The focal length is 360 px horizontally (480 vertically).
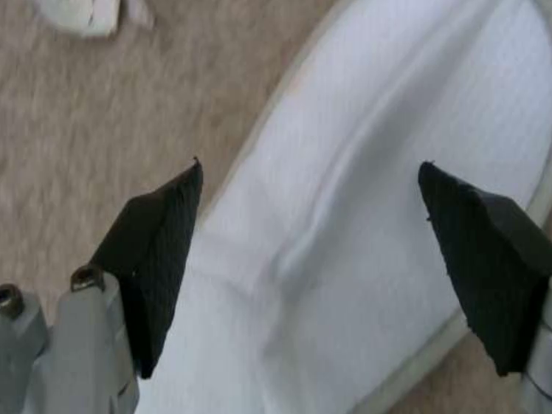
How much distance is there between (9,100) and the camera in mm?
242

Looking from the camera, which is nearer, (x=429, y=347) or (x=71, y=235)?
(x=429, y=347)

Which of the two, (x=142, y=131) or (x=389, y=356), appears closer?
(x=389, y=356)

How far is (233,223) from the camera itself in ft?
0.520

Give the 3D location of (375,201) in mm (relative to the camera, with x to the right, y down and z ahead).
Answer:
(39, -2, 138)

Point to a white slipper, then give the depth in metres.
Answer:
(371, 220), 0.137 metres

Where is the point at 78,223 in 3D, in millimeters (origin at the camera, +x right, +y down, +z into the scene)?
(-112, 7, 201)

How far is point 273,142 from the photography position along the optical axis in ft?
0.513

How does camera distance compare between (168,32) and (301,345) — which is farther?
(168,32)

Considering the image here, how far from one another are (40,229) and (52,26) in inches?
4.50

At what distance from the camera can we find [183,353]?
0.158m

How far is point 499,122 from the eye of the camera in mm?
132

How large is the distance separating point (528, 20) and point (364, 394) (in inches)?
4.92

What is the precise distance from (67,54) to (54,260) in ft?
0.350

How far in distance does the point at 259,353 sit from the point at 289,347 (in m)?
0.013

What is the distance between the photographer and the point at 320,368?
0.141m

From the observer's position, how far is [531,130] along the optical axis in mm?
131

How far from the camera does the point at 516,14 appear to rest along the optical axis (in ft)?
0.424
